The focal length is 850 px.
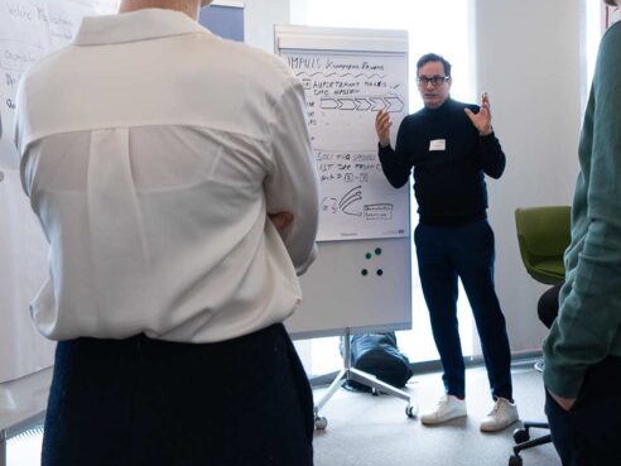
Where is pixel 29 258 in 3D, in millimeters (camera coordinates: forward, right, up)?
(2583, -819, -69)

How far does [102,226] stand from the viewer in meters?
1.08

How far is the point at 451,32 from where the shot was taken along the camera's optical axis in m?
5.00

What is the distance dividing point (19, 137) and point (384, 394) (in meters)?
3.44

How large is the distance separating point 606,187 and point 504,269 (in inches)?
153

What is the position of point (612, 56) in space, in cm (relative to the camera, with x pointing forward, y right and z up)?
(114, 42, 25)

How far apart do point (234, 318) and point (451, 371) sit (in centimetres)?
300

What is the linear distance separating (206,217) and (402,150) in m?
2.91

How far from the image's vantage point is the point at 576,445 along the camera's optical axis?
1226mm

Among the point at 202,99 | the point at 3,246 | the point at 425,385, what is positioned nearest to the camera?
the point at 202,99

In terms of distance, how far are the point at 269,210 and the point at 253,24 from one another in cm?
343

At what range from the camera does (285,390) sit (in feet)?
3.82

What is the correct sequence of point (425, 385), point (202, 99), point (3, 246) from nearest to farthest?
1. point (202, 99)
2. point (3, 246)
3. point (425, 385)

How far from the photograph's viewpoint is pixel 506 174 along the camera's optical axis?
490 centimetres

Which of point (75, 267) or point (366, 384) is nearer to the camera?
point (75, 267)

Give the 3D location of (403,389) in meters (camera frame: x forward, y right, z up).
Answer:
(4.47, 0.49, -0.81)

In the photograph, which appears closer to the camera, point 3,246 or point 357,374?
point 3,246

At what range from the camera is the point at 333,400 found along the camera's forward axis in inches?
170

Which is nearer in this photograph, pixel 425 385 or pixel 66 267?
pixel 66 267

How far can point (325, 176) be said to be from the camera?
3.91 m

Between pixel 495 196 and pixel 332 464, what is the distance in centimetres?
206

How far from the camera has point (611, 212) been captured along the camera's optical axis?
1.12 meters

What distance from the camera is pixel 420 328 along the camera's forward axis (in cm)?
609
